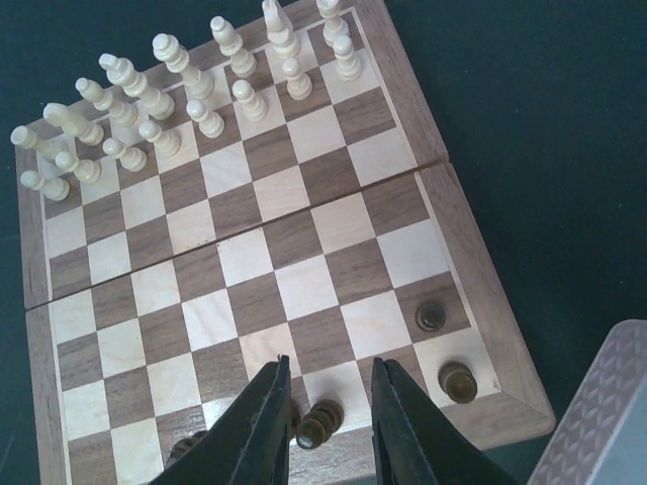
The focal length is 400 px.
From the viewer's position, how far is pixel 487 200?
0.761 ft

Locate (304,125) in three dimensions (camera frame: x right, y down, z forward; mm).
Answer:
(-9, -72, 242)

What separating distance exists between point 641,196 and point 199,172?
0.256 meters

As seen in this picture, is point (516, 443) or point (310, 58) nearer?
point (516, 443)

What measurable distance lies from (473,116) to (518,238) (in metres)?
0.081

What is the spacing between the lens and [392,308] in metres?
0.208

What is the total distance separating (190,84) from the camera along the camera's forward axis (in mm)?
253

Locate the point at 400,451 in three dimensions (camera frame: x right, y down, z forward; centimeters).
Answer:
(1.3, 3.4, 6.5)

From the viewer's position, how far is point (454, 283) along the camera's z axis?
0.203 meters

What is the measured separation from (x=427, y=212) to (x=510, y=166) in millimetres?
65

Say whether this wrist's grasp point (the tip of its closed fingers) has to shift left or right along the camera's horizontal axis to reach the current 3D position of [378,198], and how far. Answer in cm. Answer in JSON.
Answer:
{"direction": "right", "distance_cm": 3.0}

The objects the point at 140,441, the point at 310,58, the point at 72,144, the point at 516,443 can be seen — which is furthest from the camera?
the point at 72,144

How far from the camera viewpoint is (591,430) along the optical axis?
0.550ft

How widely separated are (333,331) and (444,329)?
0.189 ft

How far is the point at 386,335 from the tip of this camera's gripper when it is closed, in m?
0.116

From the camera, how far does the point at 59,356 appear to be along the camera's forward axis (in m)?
0.250

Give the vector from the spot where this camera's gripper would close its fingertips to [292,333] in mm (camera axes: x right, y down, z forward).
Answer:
(-17, 16, 122)

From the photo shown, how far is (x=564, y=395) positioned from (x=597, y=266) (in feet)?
0.233

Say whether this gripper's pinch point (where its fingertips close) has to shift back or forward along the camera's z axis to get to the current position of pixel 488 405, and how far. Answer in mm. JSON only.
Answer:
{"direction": "forward", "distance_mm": 93}

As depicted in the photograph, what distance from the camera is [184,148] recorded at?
0.853 ft

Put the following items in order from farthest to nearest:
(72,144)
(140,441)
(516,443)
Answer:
(72,144)
(140,441)
(516,443)

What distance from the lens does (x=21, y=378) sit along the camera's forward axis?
0.283 m

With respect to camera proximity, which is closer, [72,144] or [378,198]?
[378,198]

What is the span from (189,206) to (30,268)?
12.5 cm

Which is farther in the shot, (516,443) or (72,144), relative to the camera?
(72,144)

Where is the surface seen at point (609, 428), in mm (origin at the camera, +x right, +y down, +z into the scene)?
(117, 75, 158)

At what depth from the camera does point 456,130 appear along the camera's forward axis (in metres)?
0.245
